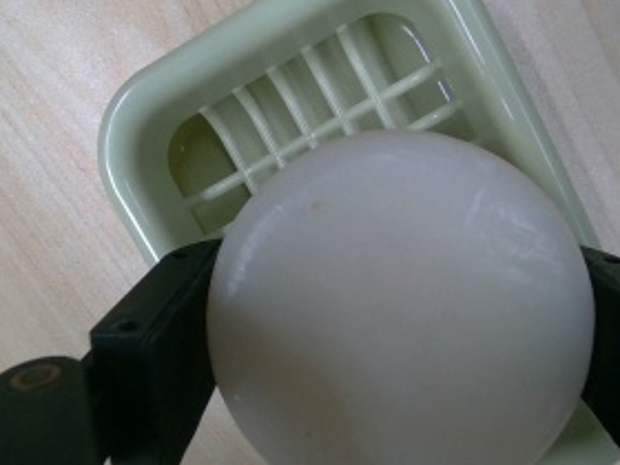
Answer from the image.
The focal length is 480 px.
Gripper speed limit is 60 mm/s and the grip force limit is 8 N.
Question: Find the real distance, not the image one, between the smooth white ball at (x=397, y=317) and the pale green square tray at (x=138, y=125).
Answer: 6.6 cm

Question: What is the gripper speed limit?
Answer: 60 mm/s

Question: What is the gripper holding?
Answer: A smooth, whitish round object

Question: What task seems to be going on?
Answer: The gripper seems to be moving a round object into or out of a container.

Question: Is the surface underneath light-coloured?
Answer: Yes, it is a light, wood-like surface.

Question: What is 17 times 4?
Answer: 68

